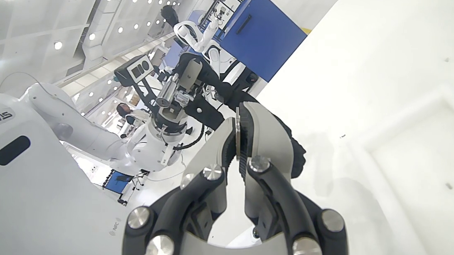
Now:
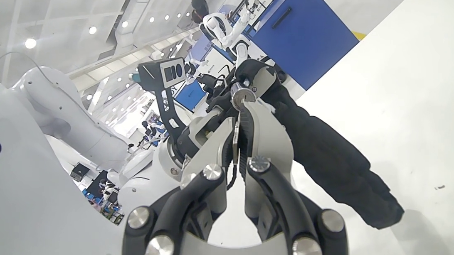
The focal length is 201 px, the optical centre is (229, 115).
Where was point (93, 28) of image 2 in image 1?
[58, 43]
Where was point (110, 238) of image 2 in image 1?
[115, 209]
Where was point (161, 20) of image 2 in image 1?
[130, 29]
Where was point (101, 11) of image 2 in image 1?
[67, 24]
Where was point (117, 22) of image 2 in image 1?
[84, 35]
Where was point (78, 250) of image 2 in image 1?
[92, 217]
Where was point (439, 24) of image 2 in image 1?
[350, 24]
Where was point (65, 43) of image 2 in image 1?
[32, 60]
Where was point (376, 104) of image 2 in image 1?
[308, 88]
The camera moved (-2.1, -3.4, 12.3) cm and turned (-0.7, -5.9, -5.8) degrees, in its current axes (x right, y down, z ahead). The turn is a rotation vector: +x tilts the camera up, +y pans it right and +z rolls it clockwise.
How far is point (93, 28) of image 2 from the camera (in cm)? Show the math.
In image 1: (58, 43)
Lens distortion: too large to triangulate
Depth by eye ≈ 419.9 cm
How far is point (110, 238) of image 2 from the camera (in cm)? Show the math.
In image 1: (115, 209)
Lens distortion: too large to triangulate
Depth by eye ≈ 32.5 cm
